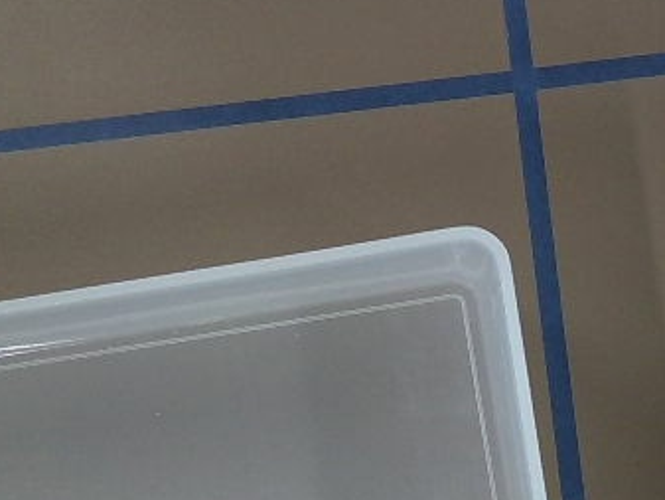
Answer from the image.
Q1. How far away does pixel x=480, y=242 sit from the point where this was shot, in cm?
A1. 30.2 centimeters or so.

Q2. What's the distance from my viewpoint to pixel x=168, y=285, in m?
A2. Its depth is about 0.319 meters.

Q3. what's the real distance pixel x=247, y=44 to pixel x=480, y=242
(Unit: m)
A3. Looks like 0.172 meters.

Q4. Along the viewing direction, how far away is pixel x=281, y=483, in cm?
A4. I'd estimate 39.9 centimeters.

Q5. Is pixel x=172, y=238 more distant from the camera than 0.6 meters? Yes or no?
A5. no

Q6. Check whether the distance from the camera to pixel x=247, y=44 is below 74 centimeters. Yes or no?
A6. yes

